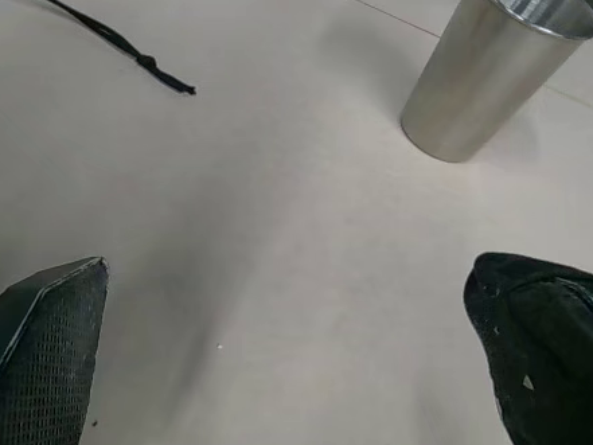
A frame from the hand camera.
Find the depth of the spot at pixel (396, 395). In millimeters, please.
Approx. 182 mm
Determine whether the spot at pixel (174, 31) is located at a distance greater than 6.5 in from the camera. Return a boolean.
True
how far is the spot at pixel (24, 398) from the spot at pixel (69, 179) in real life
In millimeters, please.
Approx. 145 mm
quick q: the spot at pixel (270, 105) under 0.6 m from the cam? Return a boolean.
True
